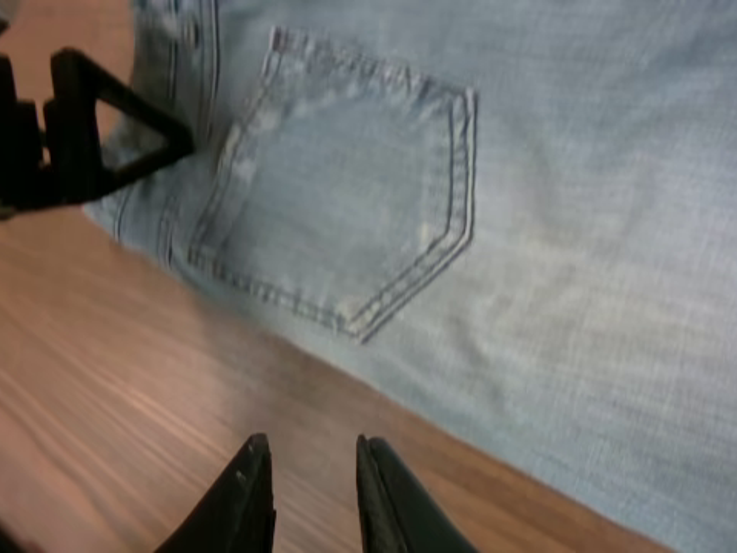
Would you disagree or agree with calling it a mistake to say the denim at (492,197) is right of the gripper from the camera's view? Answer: Disagree.
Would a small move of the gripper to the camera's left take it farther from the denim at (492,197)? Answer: Yes.
